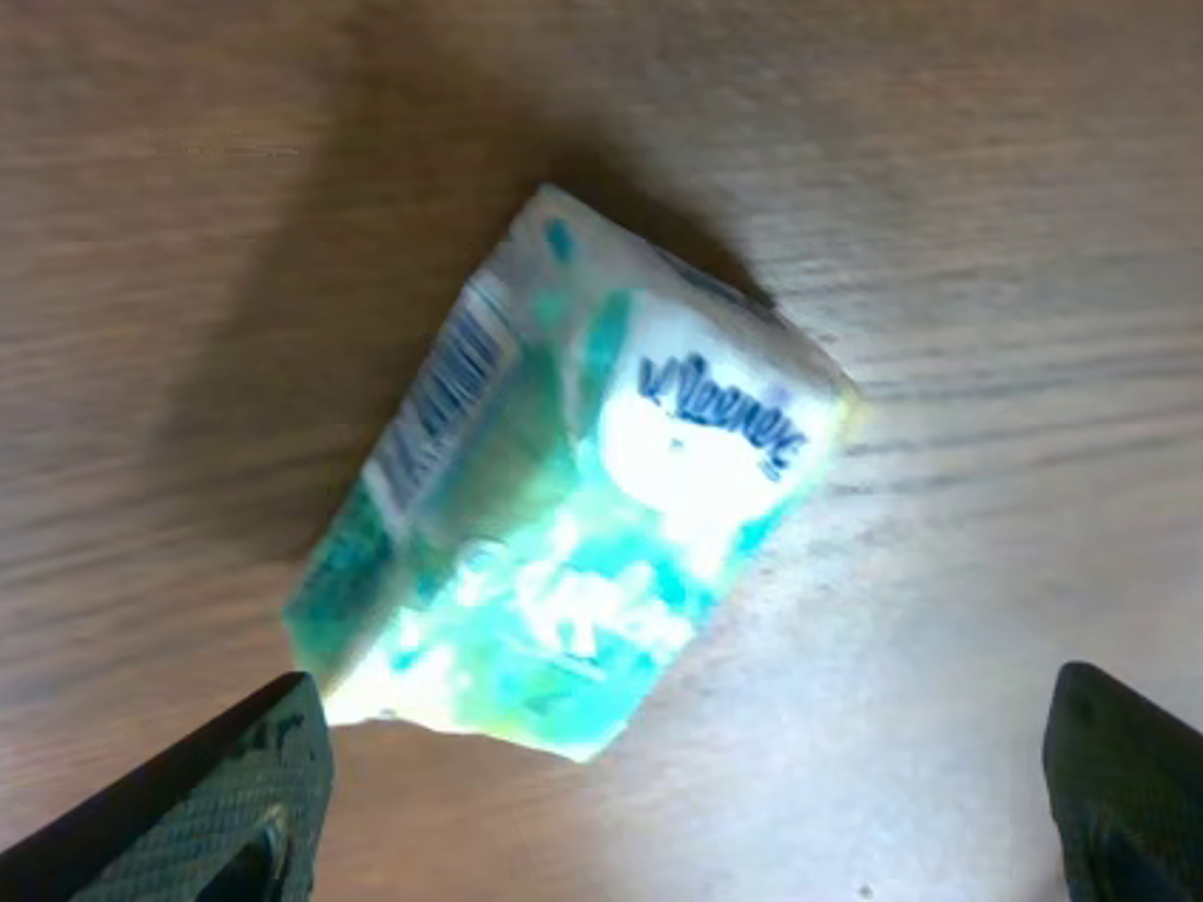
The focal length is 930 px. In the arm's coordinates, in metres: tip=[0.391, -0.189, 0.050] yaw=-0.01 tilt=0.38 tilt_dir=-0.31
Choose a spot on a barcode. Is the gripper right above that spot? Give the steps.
Barcode: at (459, 365)
Spot straight below the gripper: (617, 569)
Error right in the picture: about -0.013 m
Error up in the picture: about 0.020 m
Picture right, in the arm's axes = (cos(yaw), sin(yaw)) = (cos(-0.01), sin(-0.01)) = (1.000, -0.010)
Picture up, in the arm's axes = (-sin(yaw), cos(yaw)) = (0.010, 1.000)
Move = error right * picture right + error up * picture up = -0.013 * (1.000, -0.010) + 0.020 * (0.010, 1.000) = (-0.013, 0.020) m
Target = tip + move = (0.391, -0.189) + (-0.013, 0.020) = (0.378, -0.169) m
Distance to move = sqrt((-0.013)^2 + 0.020^2) = 0.024 m
Lined up (within 0.02 m)? 0.024 >= 0.02, so no
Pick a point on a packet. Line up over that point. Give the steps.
Packet: at (612, 436)
Spot straight below the gripper: (617, 569)
Error right in the picture: about 0.000 m
Error up in the picture: about 0.020 m
Picture right, in the arm's axes = (cos(yaw), sin(yaw)) = (cos(-0.01), sin(-0.01)) = (1.000, -0.010)
Picture up, in the arm's axes = (-sin(yaw), cos(yaw)) = (0.010, 1.000)
Move = error right * picture right + error up * picture up = 0.000 * (1.000, -0.010) + 0.020 * (0.010, 1.000) = (0.000, 0.020) m
Target = tip + move = (0.391, -0.189) + (0.000, 0.020) = (0.391, -0.169) m
Distance to move = sqrt(0.000^2 + 0.020^2) = 0.02000 m
Already lined up (within 0.02 m)? 0.02000 >= 0.02, so no
